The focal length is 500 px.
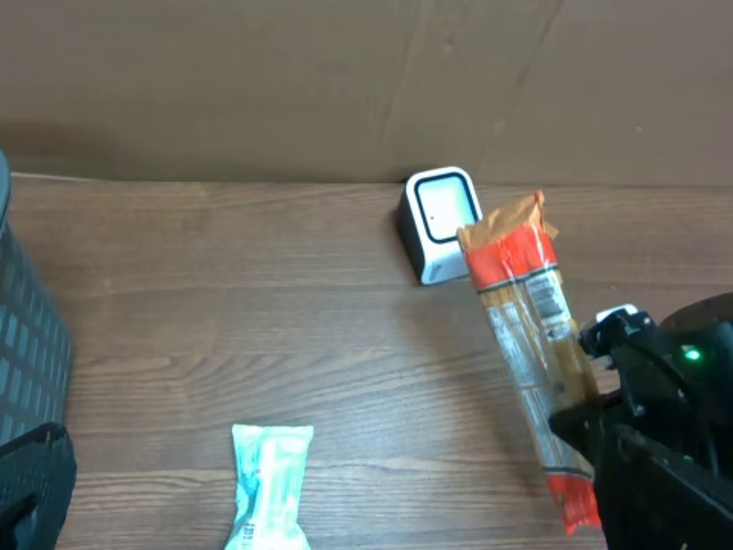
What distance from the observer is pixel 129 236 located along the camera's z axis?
24.36 inches

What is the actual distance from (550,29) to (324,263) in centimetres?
36.5

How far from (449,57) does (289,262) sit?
1.003ft

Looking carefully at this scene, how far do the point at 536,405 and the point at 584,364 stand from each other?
0.059m

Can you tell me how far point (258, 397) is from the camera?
0.550 metres

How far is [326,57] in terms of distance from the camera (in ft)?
1.758

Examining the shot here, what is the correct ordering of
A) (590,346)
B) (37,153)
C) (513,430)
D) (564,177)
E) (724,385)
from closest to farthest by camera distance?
(724,385), (590,346), (513,430), (37,153), (564,177)

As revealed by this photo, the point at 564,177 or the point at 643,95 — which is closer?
the point at 643,95

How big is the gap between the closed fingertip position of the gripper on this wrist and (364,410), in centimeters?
48.2

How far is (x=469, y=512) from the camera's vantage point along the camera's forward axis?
529 mm

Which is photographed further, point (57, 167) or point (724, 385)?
point (57, 167)

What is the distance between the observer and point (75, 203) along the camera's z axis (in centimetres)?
62.9

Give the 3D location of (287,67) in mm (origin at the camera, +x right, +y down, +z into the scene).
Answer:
(-88, -229, 543)

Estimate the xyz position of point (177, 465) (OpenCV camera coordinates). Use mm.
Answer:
(-198, 199, 504)

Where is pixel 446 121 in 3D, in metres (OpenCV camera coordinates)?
(0.100, -0.195, 0.639)

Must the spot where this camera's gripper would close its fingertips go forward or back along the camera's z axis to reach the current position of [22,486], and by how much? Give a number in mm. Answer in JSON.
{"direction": "back", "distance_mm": 22}

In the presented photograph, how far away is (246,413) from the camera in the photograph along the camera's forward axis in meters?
0.539

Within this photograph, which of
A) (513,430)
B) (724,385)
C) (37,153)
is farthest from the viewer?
(37,153)

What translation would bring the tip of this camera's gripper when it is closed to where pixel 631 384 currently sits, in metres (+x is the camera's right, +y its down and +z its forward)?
(0.192, 0.042, 0.263)

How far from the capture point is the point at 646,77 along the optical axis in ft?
1.987

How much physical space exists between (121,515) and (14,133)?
0.477m

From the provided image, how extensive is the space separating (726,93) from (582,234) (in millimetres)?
232

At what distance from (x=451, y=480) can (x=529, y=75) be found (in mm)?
464

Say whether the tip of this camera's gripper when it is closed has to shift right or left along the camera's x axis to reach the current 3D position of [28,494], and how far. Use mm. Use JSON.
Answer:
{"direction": "left", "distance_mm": 46}

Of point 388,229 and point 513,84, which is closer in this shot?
point 513,84

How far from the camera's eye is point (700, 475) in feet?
0.238

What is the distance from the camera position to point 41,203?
62.2 cm
